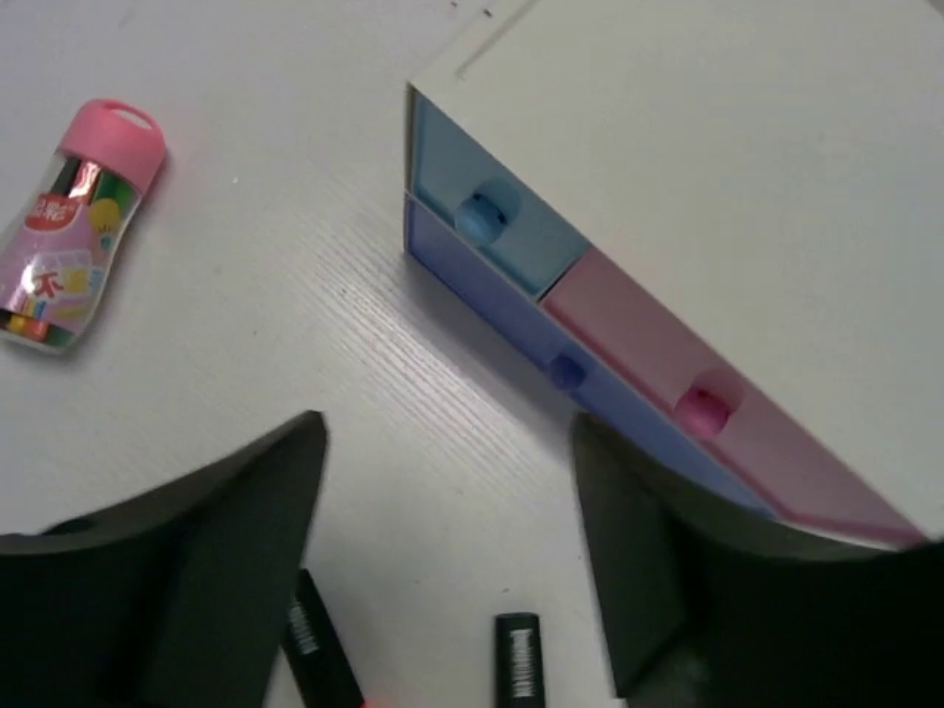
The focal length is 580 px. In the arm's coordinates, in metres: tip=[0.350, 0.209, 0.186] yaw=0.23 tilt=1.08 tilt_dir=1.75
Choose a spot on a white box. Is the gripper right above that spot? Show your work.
White box: at (710, 177)
Going straight down, the gripper lands at: (429, 453)
Offset right in the picture ≈ 0.085 m
Offset up in the picture ≈ 0.085 m
Picture right, in the arm's axes = (cos(yaw), sin(yaw)) = (cos(0.23), sin(0.23)) = (0.974, 0.228)
Picture up, in the arm's axes = (-sin(yaw), cos(yaw)) = (-0.228, 0.974)
Move = offset right × picture right + offset up × picture up = 0.085 × (0.974, 0.228) + 0.085 × (-0.228, 0.974) = (0.063, 0.102) m
Goal = tip + move = (0.350, 0.209) + (0.063, 0.102) = (0.413, 0.311) m
Distance to move = √(0.063² + 0.102²) = 0.120 m
Lined up (within 0.02 m)? 0.120 ≥ 0.02, so no
